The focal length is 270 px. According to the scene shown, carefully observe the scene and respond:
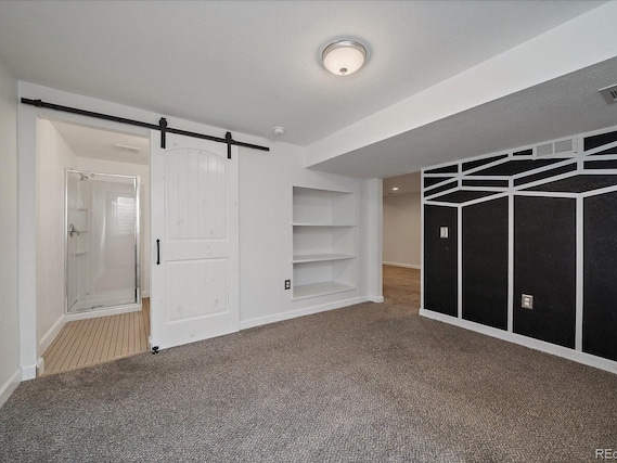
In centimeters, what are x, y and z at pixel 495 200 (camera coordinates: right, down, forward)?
(210, -35, 293)

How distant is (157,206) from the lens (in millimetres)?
2692

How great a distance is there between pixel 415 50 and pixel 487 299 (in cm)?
272

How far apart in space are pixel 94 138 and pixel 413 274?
6.73 m

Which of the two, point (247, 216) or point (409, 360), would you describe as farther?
point (247, 216)

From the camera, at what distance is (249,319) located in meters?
3.25

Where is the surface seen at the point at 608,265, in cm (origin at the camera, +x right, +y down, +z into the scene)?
(256, 29, 217)

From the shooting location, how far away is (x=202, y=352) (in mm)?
2604

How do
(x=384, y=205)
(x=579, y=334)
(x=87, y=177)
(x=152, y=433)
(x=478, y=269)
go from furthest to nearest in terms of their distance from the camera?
1. (x=384, y=205)
2. (x=87, y=177)
3. (x=478, y=269)
4. (x=579, y=334)
5. (x=152, y=433)

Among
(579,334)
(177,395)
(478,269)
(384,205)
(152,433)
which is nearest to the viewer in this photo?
(152,433)

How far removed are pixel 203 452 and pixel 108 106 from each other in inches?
110

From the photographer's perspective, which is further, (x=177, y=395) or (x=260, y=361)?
(x=260, y=361)

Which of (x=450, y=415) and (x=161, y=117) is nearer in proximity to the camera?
(x=450, y=415)

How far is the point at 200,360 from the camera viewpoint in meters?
2.45

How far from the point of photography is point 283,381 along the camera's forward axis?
2.09 metres

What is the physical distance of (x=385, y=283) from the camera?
5.79m

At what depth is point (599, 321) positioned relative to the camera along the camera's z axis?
7.25ft

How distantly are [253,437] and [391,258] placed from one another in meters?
7.68

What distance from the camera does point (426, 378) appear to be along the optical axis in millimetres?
2069

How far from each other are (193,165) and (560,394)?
3.67 m

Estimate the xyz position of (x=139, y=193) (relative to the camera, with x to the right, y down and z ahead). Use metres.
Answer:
(-2.63, -0.59, 4.30)

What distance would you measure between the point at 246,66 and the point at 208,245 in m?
1.80

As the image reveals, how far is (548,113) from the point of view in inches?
74.8
